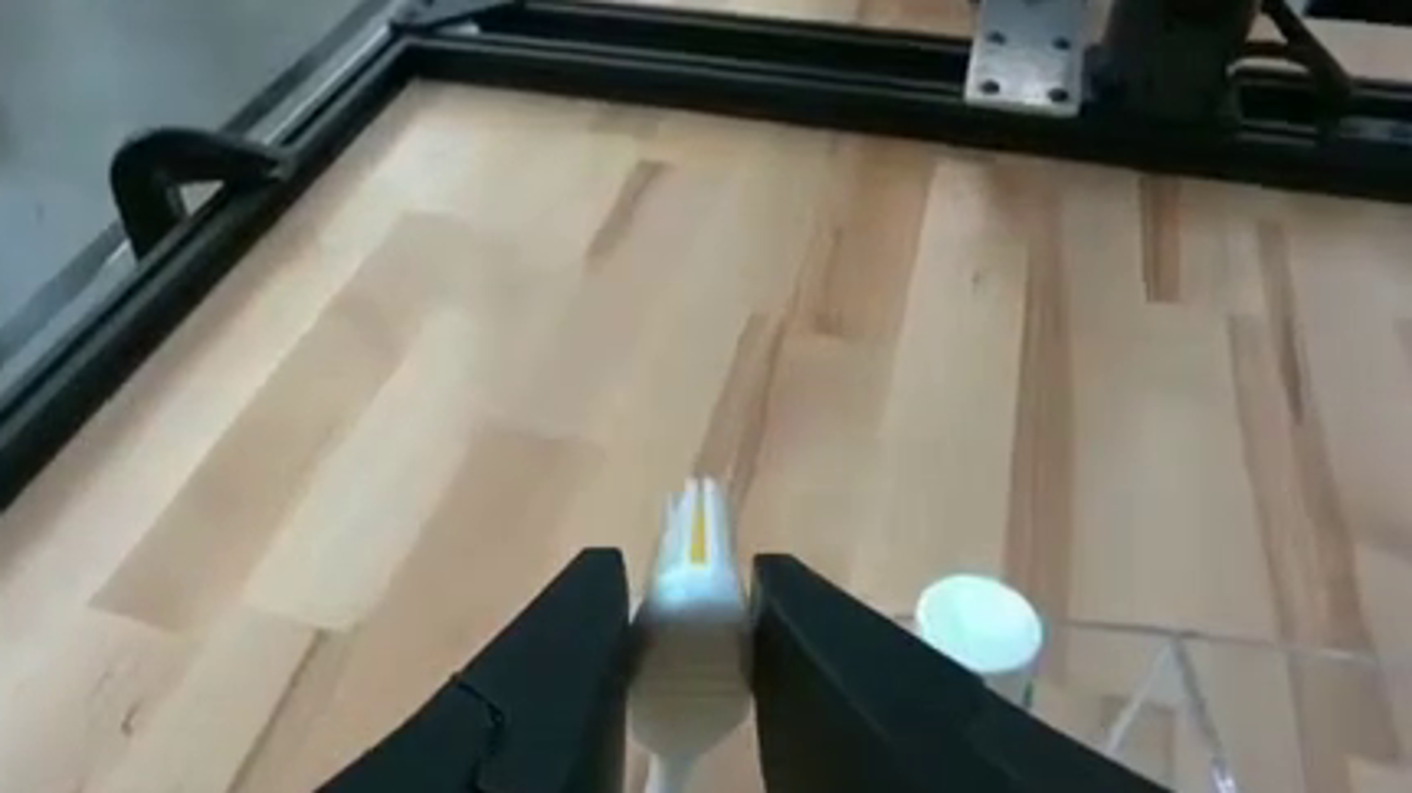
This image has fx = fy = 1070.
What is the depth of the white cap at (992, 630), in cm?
18.8
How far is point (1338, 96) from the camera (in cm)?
45.4
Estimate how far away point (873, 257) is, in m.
0.433
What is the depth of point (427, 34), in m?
0.559
